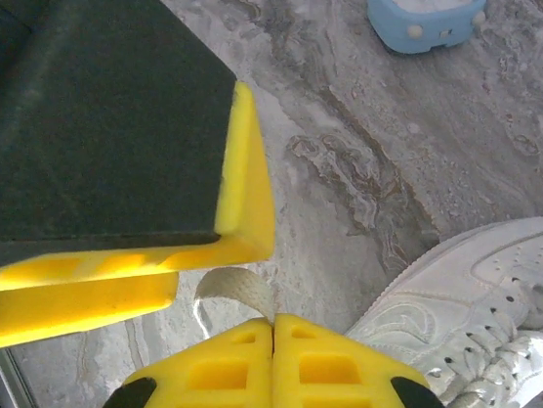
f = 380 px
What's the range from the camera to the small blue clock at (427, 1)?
about 34.1 centimeters

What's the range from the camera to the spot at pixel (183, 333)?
about 28.4 centimeters

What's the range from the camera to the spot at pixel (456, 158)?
about 32.2 centimeters

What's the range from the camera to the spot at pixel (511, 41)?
about 36.4 centimeters

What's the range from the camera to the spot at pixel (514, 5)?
about 38.1 centimeters

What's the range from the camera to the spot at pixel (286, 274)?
about 29.5 centimeters

